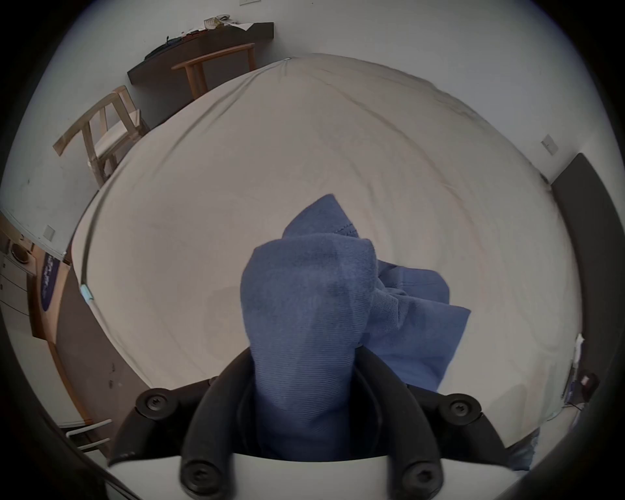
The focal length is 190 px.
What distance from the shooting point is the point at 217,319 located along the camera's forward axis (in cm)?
16.6

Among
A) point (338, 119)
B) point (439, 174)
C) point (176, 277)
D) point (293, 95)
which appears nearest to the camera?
point (176, 277)

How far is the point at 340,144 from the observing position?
274 millimetres

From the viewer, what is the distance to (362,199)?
0.754 feet

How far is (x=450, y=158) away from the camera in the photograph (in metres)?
0.303

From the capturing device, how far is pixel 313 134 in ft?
0.922

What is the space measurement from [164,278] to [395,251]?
27.9 centimetres

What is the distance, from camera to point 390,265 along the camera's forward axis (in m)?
0.196

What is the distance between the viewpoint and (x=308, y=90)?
1.217 feet

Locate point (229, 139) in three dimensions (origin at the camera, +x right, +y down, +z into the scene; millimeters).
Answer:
(-148, -199, 271)

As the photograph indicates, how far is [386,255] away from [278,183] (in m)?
0.164

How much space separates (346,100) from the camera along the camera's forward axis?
0.358 m

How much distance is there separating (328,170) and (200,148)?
0.239 metres

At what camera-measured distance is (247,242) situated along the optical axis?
199 mm

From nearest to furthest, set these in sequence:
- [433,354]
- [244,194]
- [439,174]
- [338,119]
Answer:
[433,354], [244,194], [439,174], [338,119]

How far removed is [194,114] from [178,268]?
1.364 ft

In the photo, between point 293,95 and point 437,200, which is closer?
point 437,200

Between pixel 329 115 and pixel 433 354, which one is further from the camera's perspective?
pixel 329 115

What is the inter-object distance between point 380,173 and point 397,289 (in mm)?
174

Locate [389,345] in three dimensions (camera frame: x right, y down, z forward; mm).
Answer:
(73, 90, 151)

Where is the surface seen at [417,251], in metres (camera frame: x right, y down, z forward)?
(0.129, 0.000, 0.206)

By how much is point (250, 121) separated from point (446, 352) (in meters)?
0.481
